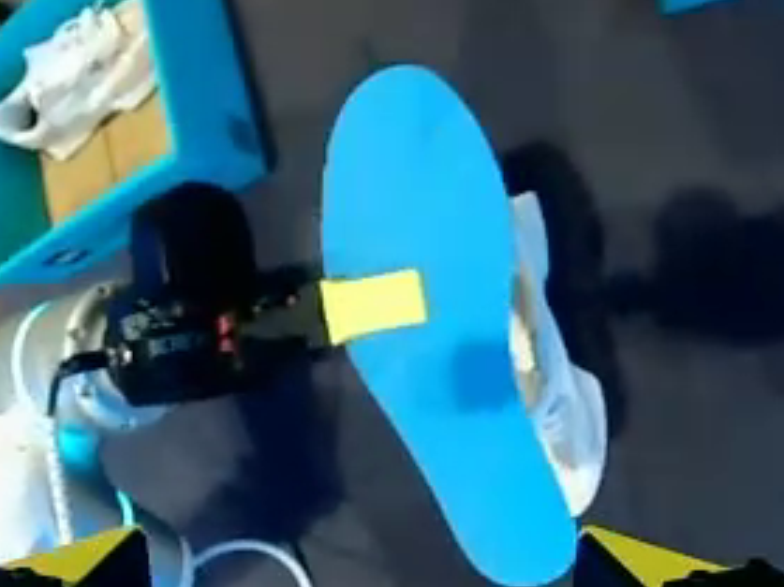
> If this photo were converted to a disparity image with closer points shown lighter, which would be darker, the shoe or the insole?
The shoe.
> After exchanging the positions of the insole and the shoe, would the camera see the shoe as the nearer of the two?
Yes.
